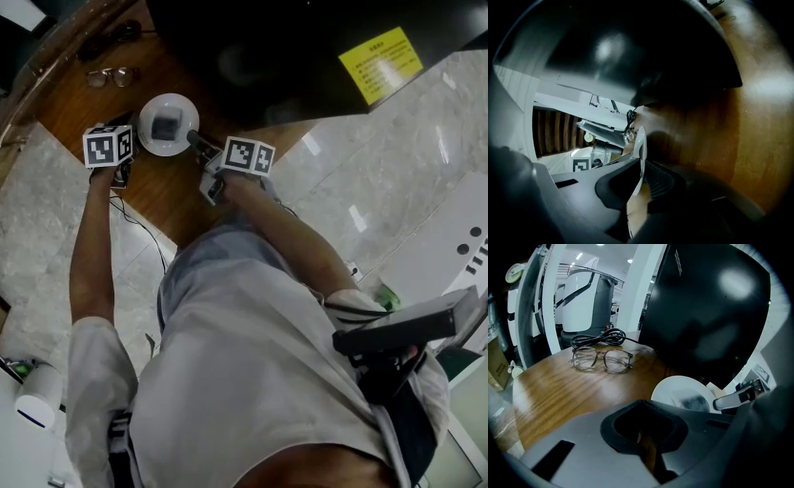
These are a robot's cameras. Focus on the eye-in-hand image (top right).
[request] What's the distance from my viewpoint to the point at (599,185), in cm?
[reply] 4.2
